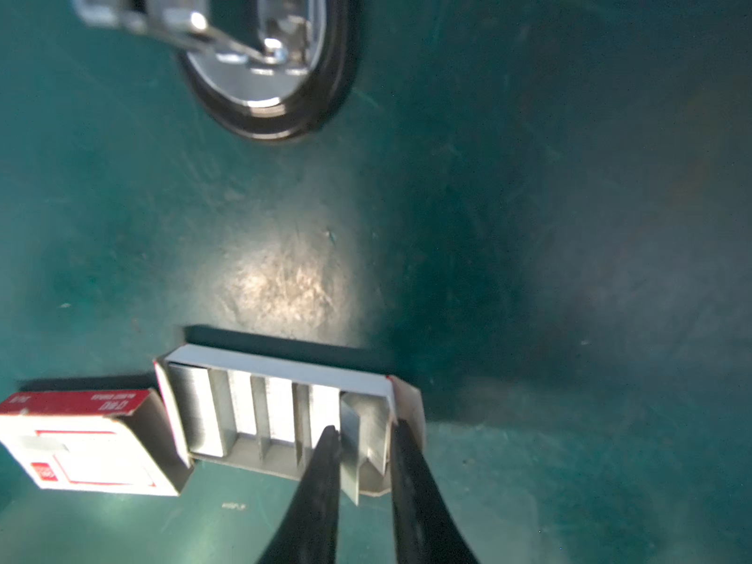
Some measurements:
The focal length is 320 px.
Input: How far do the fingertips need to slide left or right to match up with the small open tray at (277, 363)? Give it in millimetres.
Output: 24 mm to the left, roughly.
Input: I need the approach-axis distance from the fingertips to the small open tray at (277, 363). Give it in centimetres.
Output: 1.2 cm or so.
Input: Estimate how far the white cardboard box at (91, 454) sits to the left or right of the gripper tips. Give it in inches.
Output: Close to 3.8 in to the left.
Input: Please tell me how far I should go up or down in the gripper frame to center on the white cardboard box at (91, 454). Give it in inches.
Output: Shift 0.9 in down.
